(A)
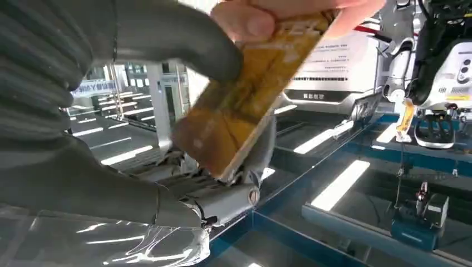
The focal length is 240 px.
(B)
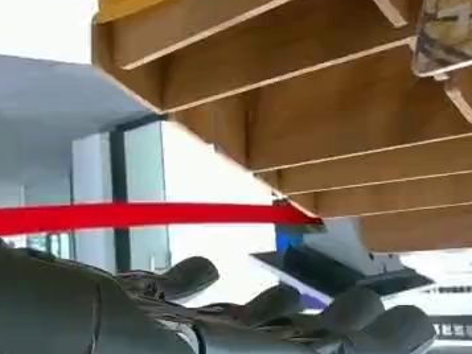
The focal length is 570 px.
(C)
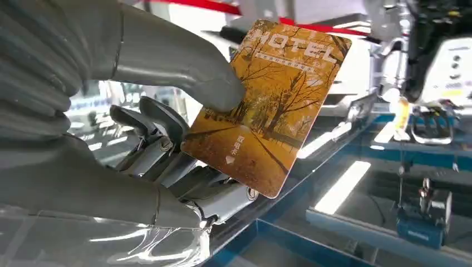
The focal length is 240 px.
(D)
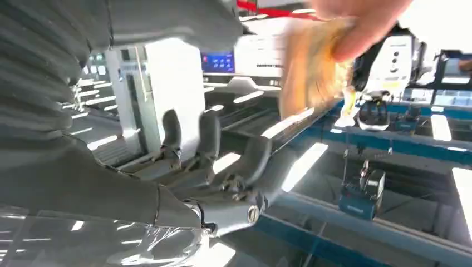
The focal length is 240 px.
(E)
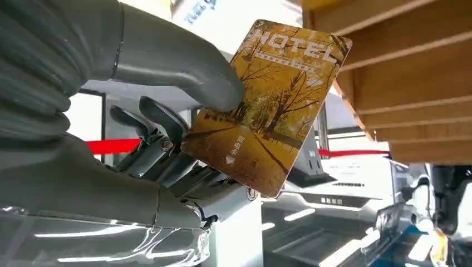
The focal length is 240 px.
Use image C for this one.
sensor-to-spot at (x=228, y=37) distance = 3.4 feet
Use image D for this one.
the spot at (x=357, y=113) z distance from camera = 6.0 feet
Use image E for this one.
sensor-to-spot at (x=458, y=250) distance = 5.3 feet
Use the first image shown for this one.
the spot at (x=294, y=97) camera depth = 23.6 feet
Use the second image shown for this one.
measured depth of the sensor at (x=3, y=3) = 0.8 feet
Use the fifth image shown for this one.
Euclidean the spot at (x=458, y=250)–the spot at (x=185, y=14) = 7.5 feet
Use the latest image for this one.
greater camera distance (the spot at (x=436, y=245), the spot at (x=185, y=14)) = the spot at (x=436, y=245)
